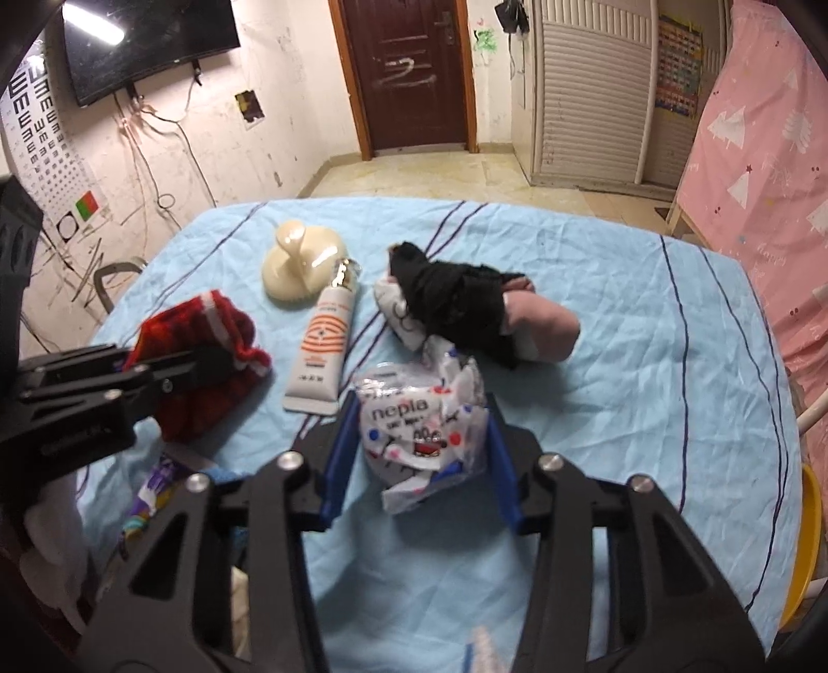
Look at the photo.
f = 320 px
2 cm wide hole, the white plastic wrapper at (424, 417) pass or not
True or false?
False.
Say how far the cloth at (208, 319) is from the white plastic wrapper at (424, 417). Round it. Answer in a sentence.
The cloth at (208, 319) and the white plastic wrapper at (424, 417) are 11 cm apart.
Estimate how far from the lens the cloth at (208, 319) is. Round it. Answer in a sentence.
The cloth at (208, 319) lies at roughly 12 cm from the camera.
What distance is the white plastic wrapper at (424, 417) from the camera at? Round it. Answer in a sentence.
The z-distance from the camera to the white plastic wrapper at (424, 417) is 10 cm.
